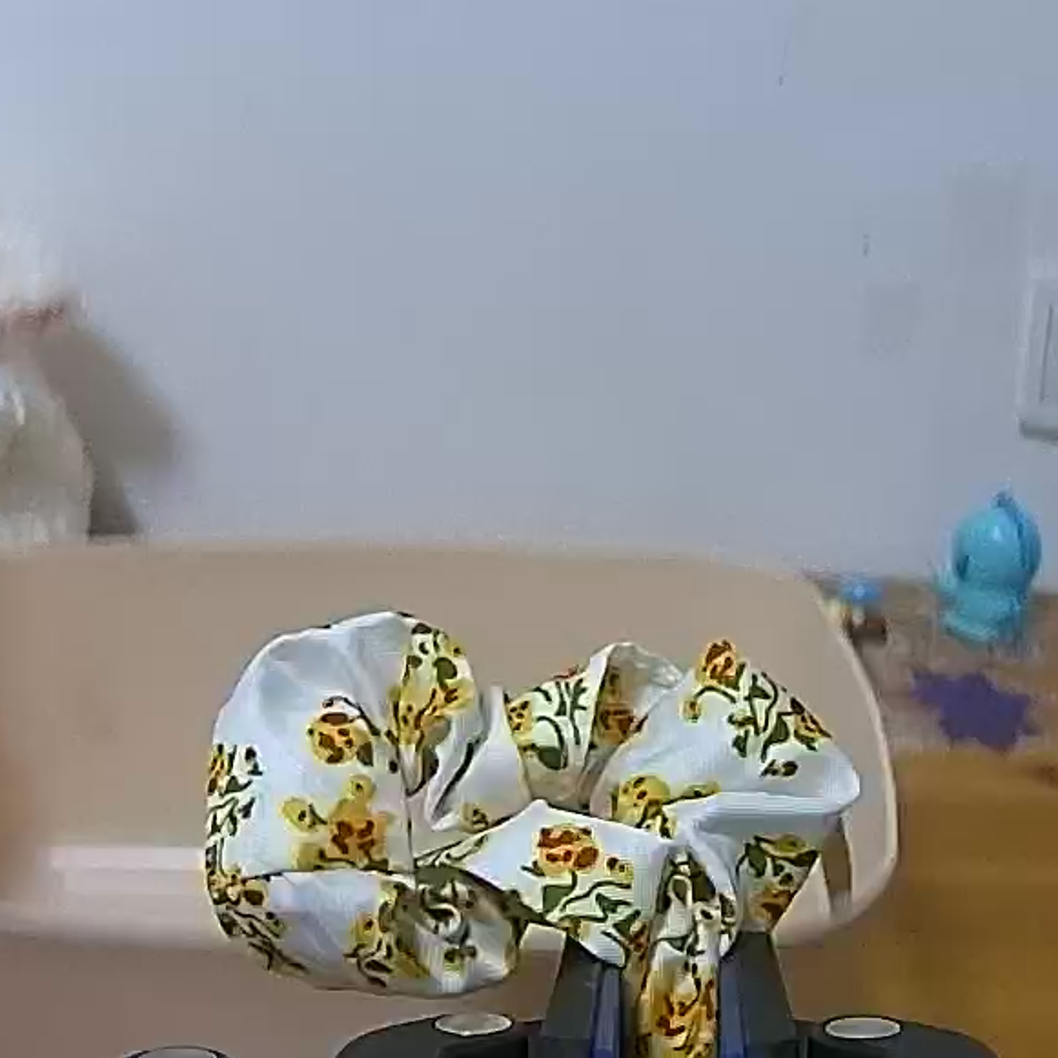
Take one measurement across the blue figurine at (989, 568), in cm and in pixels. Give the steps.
Actual size ≈ 7.8 cm
Opposite edges: (972, 645), (1007, 494)
Size in the image = √((1007 − 972)² + (645 − 494)²) = 155 px
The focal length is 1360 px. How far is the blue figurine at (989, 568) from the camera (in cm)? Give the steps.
Distance = focal length × actual size / size in the image = 1360 × 7.8 / 155 = 68.4 cm
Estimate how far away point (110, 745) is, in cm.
44.5
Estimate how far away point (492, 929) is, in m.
0.14
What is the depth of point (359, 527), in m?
0.76
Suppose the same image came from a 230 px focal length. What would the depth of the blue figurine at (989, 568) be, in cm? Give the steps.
Distance = focal length × actual size / size in the image = 230 × 7.8 / 155 = 11.6 cm
